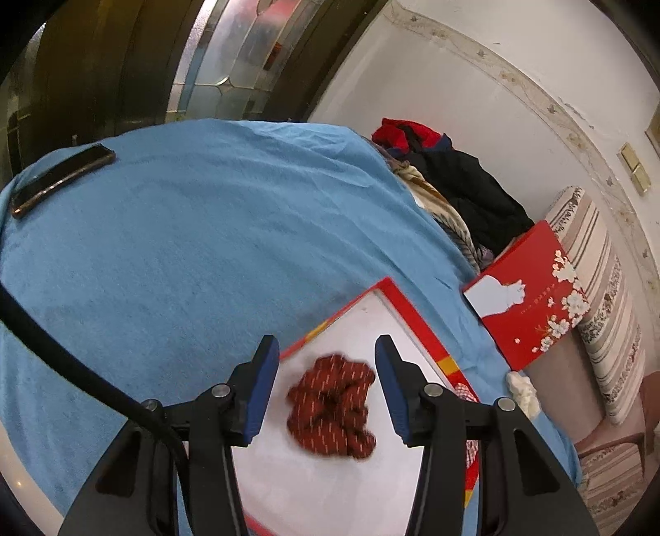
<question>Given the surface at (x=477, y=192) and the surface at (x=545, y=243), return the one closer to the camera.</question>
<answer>I'd say the surface at (x=545, y=243).</answer>
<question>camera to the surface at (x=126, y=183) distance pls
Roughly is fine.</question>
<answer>20cm, roughly.</answer>
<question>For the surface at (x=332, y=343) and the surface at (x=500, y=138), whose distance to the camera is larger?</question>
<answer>The more distant is the surface at (x=500, y=138).</answer>
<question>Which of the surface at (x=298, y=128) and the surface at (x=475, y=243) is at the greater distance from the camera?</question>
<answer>The more distant is the surface at (x=475, y=243).</answer>
